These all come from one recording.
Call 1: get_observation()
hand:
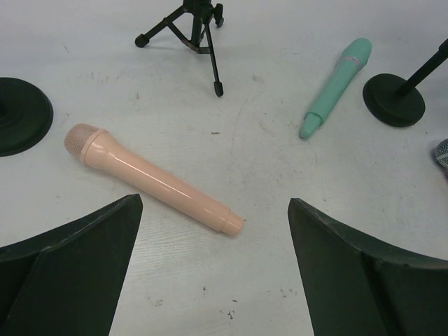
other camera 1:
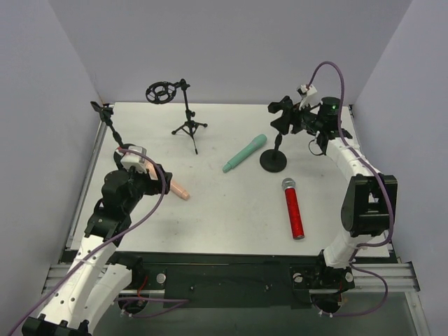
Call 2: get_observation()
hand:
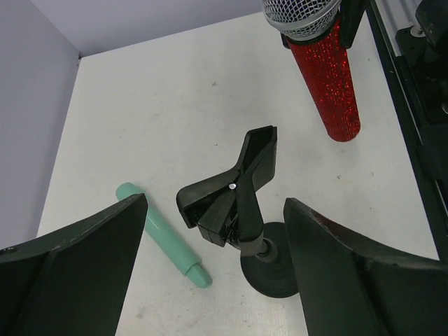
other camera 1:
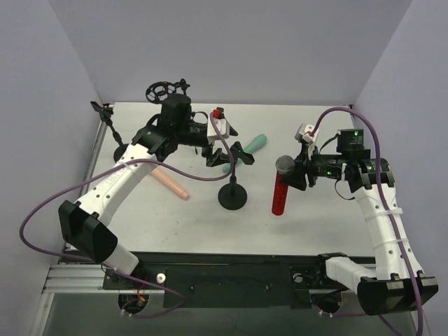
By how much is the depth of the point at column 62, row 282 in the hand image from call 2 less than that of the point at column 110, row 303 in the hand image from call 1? 3.8 cm
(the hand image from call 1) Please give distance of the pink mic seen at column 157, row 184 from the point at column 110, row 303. 21.6 cm
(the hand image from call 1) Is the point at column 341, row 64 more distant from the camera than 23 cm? Yes
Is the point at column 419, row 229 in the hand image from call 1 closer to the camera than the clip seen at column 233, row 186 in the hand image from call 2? No
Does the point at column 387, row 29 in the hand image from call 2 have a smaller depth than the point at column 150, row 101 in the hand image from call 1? No
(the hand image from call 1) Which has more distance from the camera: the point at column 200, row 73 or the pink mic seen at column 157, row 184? The point at column 200, row 73
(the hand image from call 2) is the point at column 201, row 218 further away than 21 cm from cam No
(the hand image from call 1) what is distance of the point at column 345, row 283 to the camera 8.0 cm
